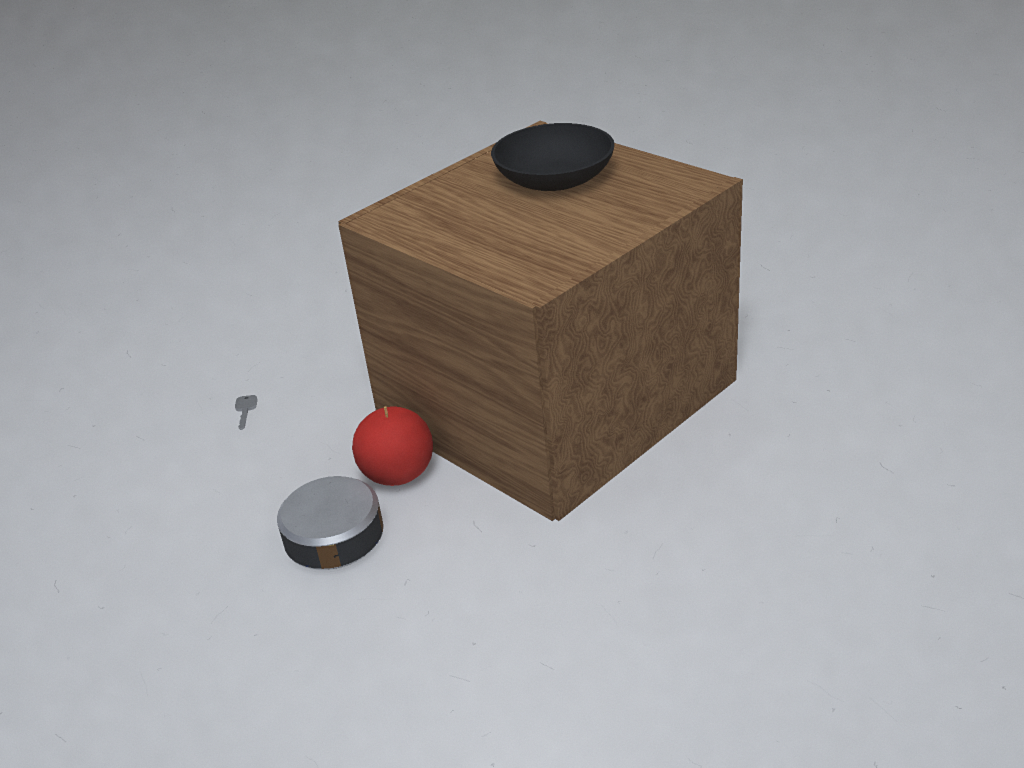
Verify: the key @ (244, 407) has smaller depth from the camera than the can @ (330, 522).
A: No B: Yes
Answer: A
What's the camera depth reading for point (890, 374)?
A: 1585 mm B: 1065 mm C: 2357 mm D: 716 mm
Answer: B
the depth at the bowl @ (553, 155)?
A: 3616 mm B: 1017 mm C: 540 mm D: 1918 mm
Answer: B
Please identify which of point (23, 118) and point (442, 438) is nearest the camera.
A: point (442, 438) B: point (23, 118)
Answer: A
